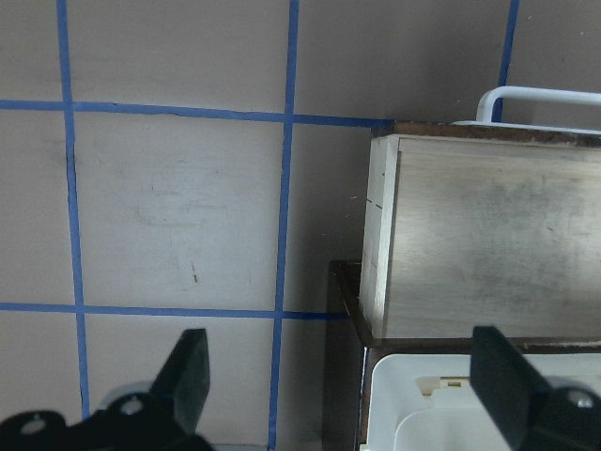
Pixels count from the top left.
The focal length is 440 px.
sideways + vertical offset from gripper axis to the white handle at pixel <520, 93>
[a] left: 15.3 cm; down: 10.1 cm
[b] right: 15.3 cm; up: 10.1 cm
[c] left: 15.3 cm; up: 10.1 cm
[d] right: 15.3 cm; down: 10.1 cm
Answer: [b] right: 15.3 cm; up: 10.1 cm
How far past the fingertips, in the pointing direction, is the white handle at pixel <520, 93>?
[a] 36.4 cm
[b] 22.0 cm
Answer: [b] 22.0 cm
